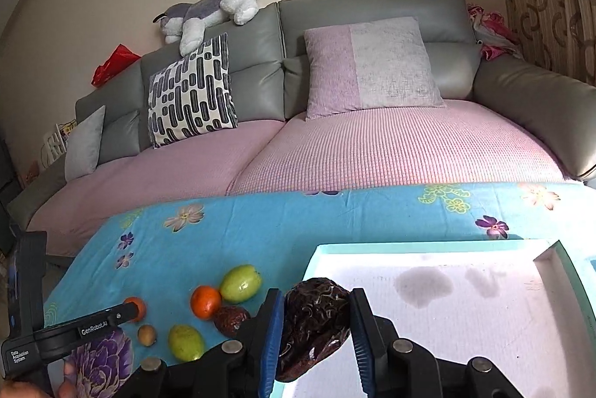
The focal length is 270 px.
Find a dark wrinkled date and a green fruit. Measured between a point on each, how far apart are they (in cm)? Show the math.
Dark wrinkled date: pixel (318, 314), depth: about 11.5 cm
Green fruit: pixel (240, 284), depth: about 27.7 cm
Gap across the image: about 8.4 cm
Depth gap = 27.7 - 11.5 = 16.2 cm
Distance = sqrt(gap across the image^2 + depth gap^2) = sqrt(8.4^2 + 16.2^2) = 18.2 cm
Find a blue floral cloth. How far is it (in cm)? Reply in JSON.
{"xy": [153, 253], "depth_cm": 38.6}
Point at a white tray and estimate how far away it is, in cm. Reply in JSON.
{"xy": [511, 302], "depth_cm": 20.8}
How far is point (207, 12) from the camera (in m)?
0.861
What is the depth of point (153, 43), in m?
1.053
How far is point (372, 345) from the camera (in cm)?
7.7
